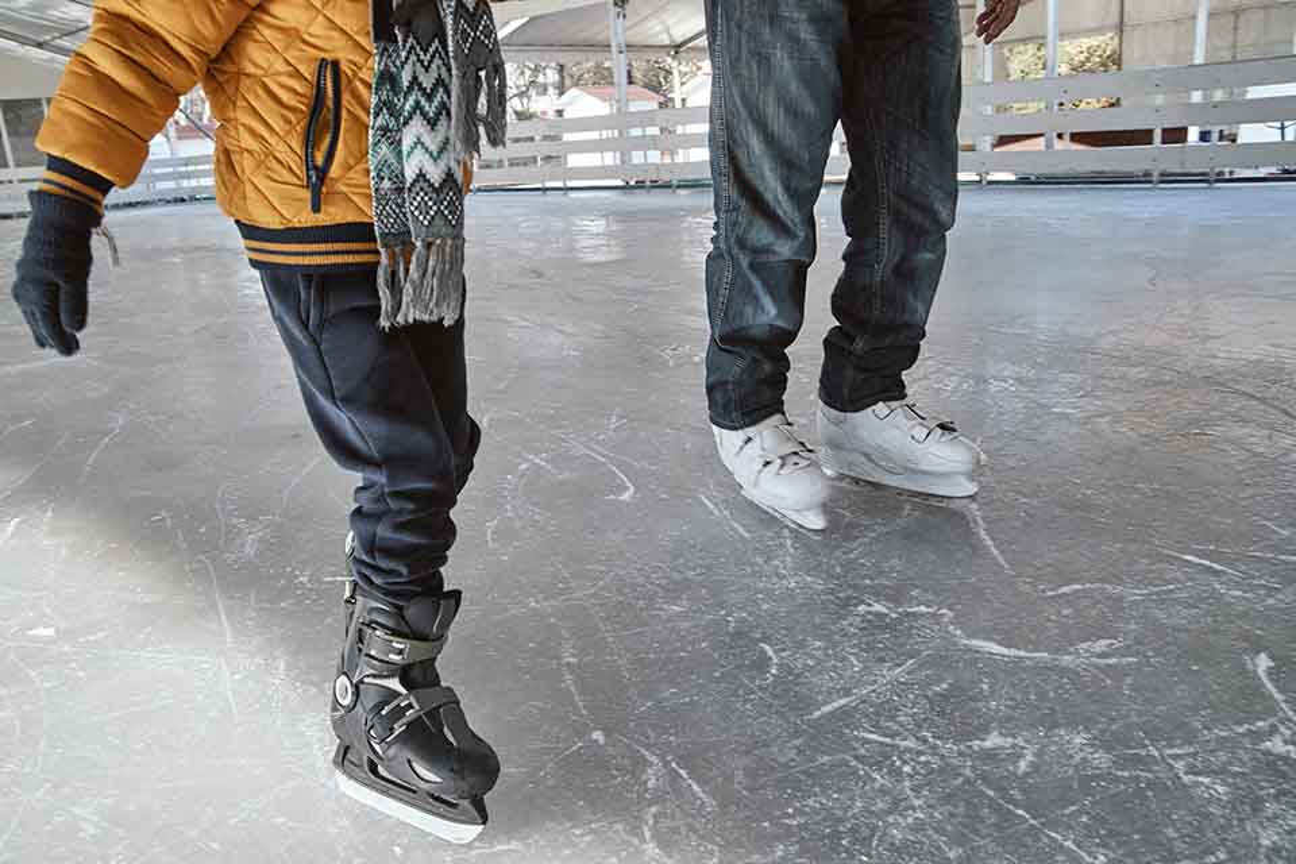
Of the black ice skate at x=408, y=720 and the gray knit glove at x=60, y=255, the one you would call bigger is the black ice skate.
Of the black ice skate at x=408, y=720 and the white skate boot at x=898, y=450, the one in front from the camera's view is the black ice skate.
The span of the ice skate buckle at x=408, y=713 from edge to edge is 3cm.
The vector from the white skate boot at x=898, y=450 to the striped jacket cuff at x=74, y=182 has a length of 140cm.
